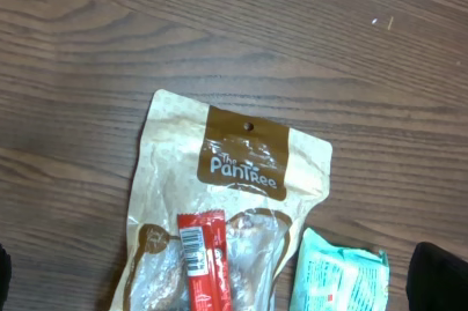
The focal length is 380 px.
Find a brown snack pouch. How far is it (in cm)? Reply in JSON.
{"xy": [227, 162], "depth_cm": 27.3}
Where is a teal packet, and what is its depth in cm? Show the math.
Location: (339, 290)
Edges: (295, 282), (387, 298)
Size in the image = √((387 - 295)² + (298 - 282)²) = 93 px
Actual size ≈ 7.3 cm
Distance = focal length × actual size / size in the image = 380 × 7.3 / 93 = 29.8 cm
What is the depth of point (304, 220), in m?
0.298
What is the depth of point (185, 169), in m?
0.266
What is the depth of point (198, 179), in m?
0.265
